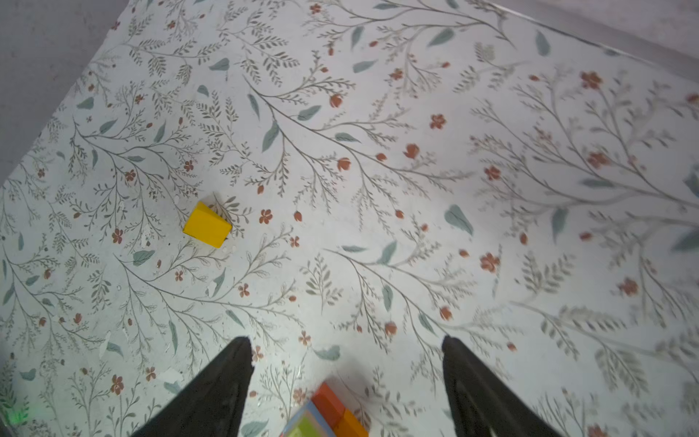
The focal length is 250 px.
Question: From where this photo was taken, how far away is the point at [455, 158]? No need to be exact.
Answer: 25 centimetres

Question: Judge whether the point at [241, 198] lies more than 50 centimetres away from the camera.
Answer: no

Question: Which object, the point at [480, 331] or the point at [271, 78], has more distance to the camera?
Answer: the point at [271, 78]

